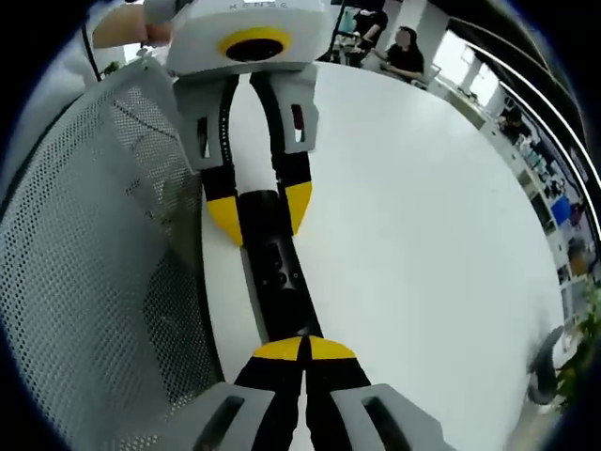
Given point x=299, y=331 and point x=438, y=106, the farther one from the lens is point x=438, y=106.
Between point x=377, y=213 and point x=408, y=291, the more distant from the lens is point x=377, y=213.
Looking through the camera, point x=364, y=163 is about 0.241 m away.
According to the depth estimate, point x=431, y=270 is 0.181 m from the camera.
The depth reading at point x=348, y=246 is 0.182 m.
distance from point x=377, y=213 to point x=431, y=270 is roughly 0.088 m
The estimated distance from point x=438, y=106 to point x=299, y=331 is 0.910 m.
